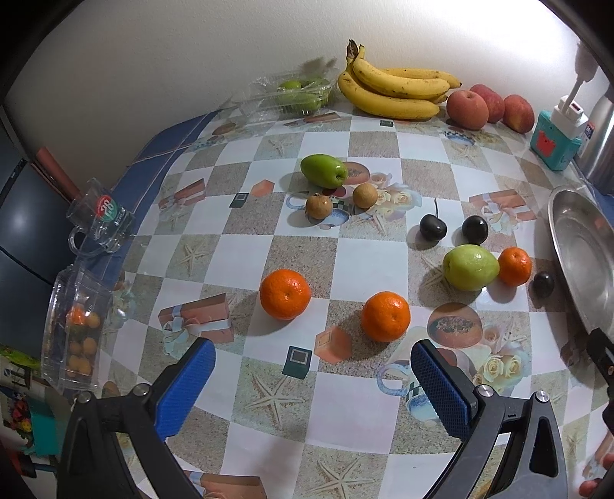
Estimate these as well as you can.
depth to the orange at (514, 266): 148 millimetres
the pale green mango at (471, 266) or the surface at (125, 279) farther away: the surface at (125, 279)
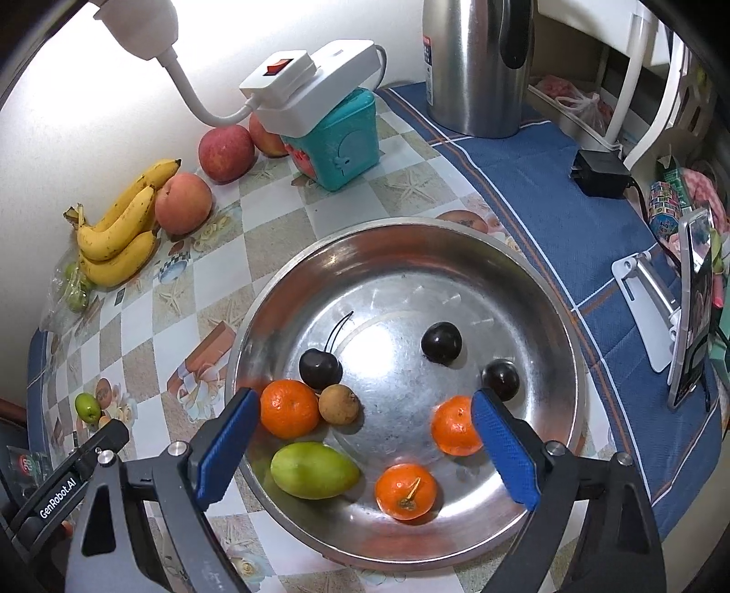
depth to the teal box at (338, 142): 204 millimetres
the green fruit at (315, 470) or the steel bowl at (411, 228) farther away: the steel bowl
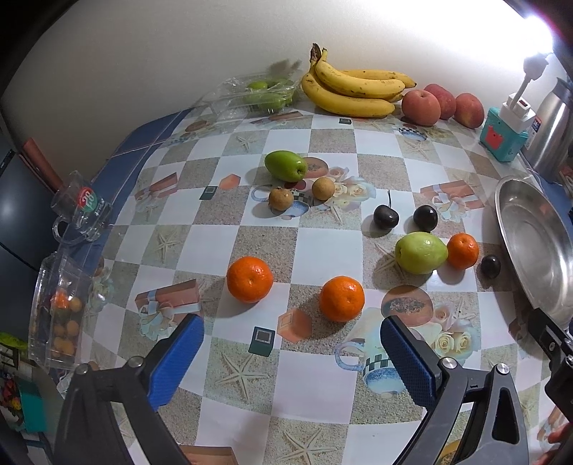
depth to the surface at (412, 244): 167 millimetres
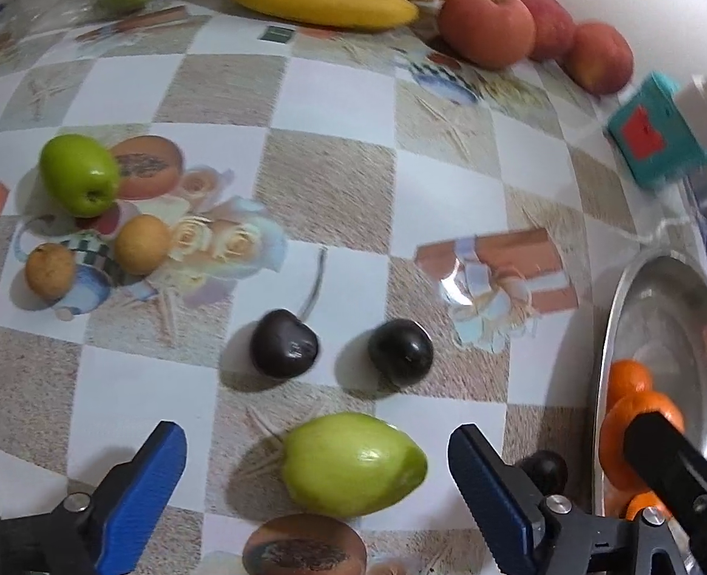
depth to the surface at (287, 413): 143 millimetres
